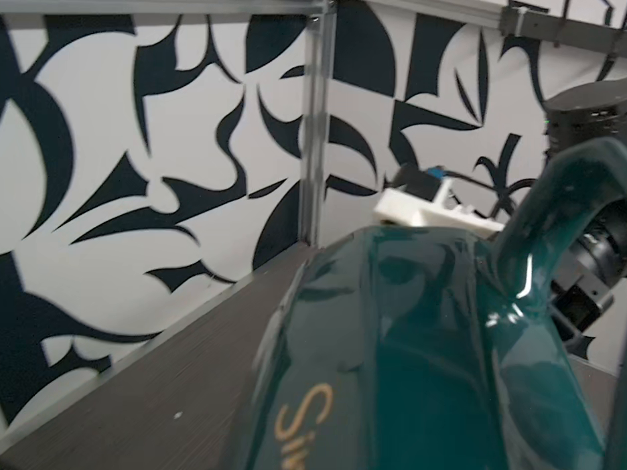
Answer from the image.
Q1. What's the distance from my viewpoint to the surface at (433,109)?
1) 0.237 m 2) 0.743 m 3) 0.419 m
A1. 2) 0.743 m

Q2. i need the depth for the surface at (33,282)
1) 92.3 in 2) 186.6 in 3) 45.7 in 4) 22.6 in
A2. 4) 22.6 in

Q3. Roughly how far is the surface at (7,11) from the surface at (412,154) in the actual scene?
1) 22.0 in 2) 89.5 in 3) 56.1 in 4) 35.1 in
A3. 1) 22.0 in

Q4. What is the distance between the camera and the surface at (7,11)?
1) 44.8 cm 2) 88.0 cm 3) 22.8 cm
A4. 1) 44.8 cm

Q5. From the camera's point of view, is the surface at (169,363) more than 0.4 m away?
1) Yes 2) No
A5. 1) Yes

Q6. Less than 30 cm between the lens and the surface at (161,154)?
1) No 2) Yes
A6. 1) No

